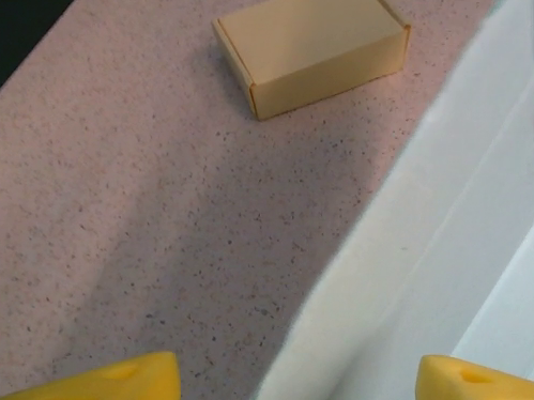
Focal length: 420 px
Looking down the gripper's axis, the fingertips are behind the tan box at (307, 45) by 12.8in.
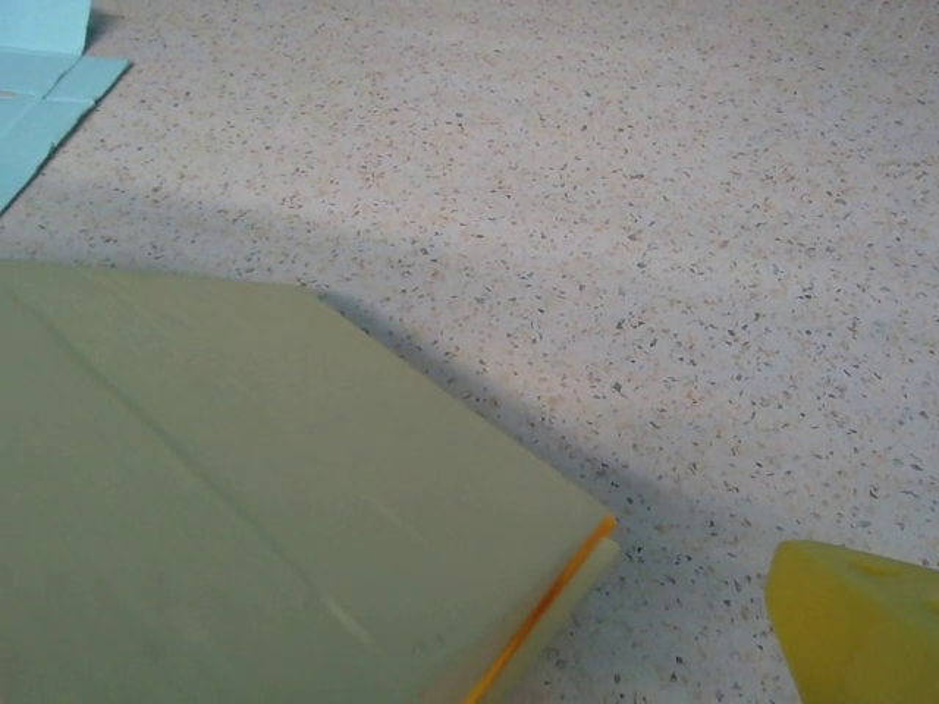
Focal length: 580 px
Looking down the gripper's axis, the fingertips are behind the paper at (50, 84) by 12.9in.
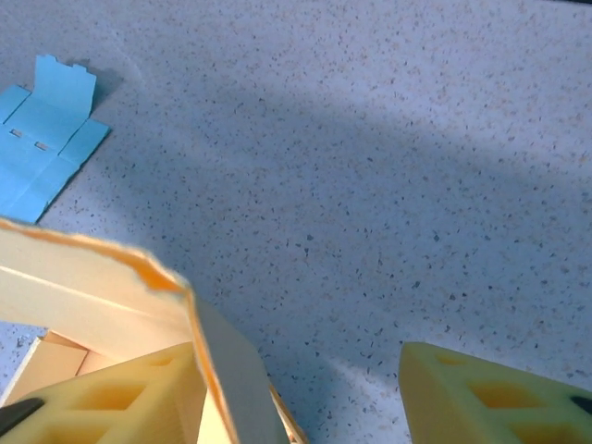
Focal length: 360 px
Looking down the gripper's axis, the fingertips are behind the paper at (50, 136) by 10.9in.
